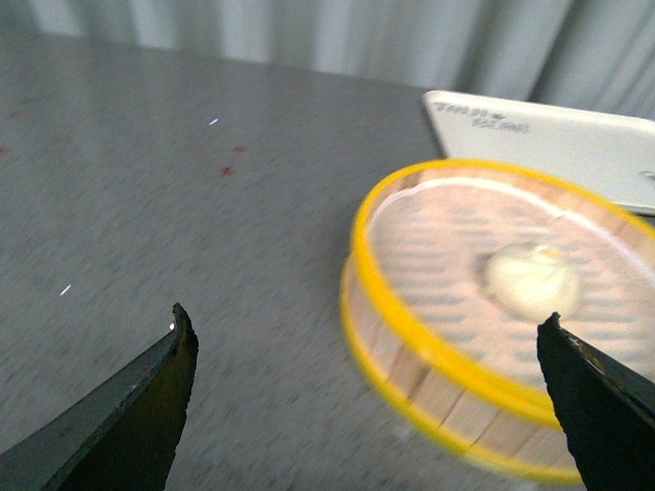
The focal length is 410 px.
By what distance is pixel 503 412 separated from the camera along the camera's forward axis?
0.178 m

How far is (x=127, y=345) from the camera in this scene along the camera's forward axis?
0.780 ft

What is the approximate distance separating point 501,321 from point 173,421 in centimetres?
21.5

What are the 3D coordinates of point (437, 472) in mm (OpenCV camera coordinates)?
(56, 112, 205)

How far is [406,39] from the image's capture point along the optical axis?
2.043 feet

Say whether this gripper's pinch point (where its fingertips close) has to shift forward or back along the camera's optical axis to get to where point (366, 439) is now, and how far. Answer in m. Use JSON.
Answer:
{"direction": "forward", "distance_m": 0.112}

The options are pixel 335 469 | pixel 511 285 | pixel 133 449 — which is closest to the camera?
pixel 133 449

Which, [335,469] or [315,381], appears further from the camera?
[315,381]

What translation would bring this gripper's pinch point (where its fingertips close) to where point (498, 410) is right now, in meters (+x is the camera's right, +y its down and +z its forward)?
(0.067, 0.049, 0.077)

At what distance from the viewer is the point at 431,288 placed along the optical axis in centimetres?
26.5

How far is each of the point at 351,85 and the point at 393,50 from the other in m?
0.085

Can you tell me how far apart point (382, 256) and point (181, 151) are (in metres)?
0.252

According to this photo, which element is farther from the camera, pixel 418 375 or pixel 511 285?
pixel 511 285

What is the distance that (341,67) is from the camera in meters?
0.656

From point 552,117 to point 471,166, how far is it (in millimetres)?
398

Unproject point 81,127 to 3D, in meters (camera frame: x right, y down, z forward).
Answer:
(-0.260, -0.131, 0.428)

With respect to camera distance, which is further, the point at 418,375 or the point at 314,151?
the point at 314,151

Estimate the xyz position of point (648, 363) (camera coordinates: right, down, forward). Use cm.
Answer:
(19.0, 6.6, 23.9)

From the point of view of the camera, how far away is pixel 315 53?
644 millimetres

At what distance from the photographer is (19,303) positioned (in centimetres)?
25.0

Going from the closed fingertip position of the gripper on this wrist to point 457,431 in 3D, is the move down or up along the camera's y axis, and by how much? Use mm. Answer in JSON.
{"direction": "down", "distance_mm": 68}

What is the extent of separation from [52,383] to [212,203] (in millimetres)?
185

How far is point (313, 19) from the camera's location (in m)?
0.613

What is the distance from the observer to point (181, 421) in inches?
3.58

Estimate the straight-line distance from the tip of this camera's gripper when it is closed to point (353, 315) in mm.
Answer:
147

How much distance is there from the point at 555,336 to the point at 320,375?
16.4 cm

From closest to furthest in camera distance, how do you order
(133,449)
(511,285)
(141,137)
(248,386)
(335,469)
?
(133,449) < (335,469) < (248,386) < (511,285) < (141,137)
